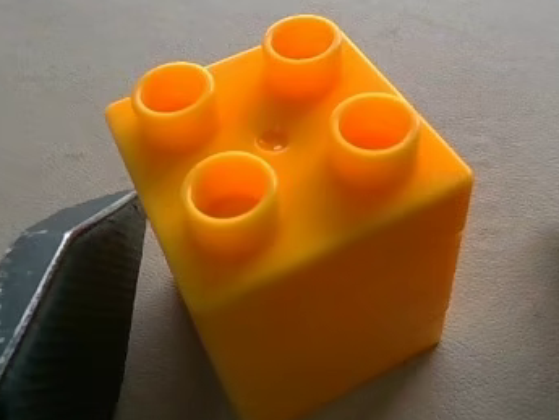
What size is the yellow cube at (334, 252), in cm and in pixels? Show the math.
Real size ≈ 4.9 cm
Endpoints: (245, 51), (387, 371)
Apparent size = √((387 − 245)² + (371 − 51)²) = 350 px
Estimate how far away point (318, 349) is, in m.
0.078
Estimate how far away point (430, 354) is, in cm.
9.5
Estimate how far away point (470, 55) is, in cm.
14.2
